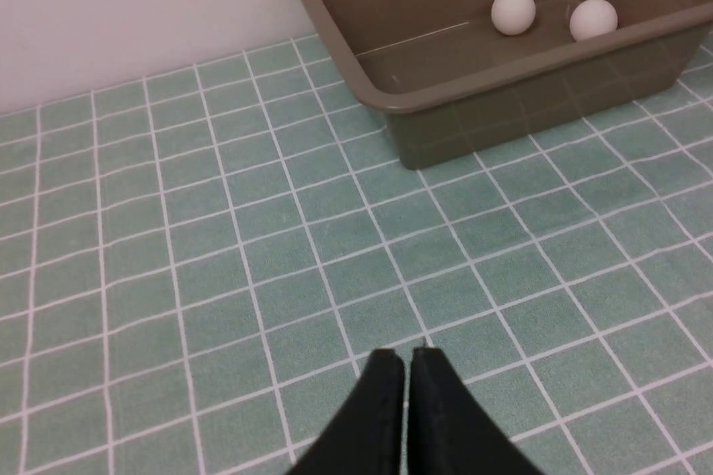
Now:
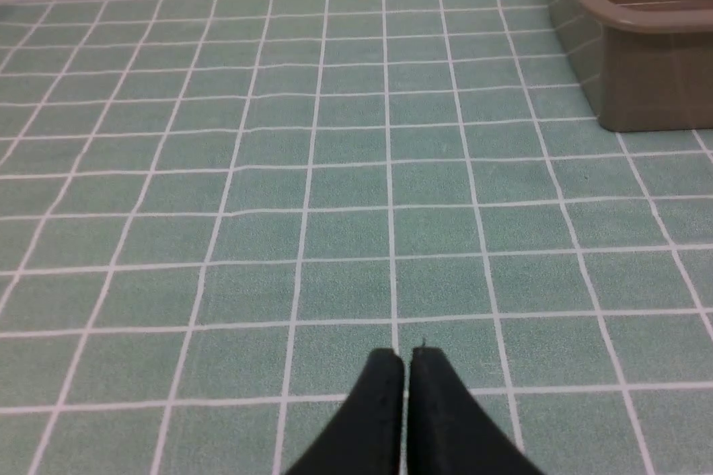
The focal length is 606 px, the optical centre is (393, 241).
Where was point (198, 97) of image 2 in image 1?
[52, 222]
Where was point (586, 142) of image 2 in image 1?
[395, 184]
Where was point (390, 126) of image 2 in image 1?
[234, 208]
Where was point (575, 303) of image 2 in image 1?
[408, 329]
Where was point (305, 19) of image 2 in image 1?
[130, 114]
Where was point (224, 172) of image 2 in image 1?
[98, 292]
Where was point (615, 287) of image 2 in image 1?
[434, 308]
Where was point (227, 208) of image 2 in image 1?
[110, 327]
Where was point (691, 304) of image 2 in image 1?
[489, 306]
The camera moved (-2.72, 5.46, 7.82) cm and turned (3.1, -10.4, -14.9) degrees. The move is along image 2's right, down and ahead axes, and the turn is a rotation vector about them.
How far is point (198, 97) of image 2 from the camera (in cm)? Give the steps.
In image 1: (52, 222)
Lens distortion: small
Corrected for the turn = (52, 222) rotated by (-3.1, 10.4, 14.9) degrees = (195, 188)
Parallax in y = 188 - 97 = 91 px
Pixels from centre = 188 - 241 = -53 px
Depth = (focal length · move down - pixels from centre · move ahead) / parallax = (606 · 5.46 - (-53) · 7.82) / 91 = (3308.76 - (-414.46)) / 91 = 3723.22 / 91 = 40.9 cm
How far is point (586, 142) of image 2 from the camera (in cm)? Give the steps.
In image 1: (395, 184)
Lens distortion: small
Corrected for the turn = (395, 184) rotated by (-3.1, 10.4, 14.9) degrees = (516, 233)
Parallax in y = 233 - 142 = 91 px
Pixels from centre = 233 - 241 = -8 px
Depth = (focal length · move down - pixels from centre · move ahead) / parallax = (606 · 5.46 - (-8) · 7.82) / 91 = (3308.76 - (-62.56)) / 91 = 3371.32 / 91 = 37.0 cm
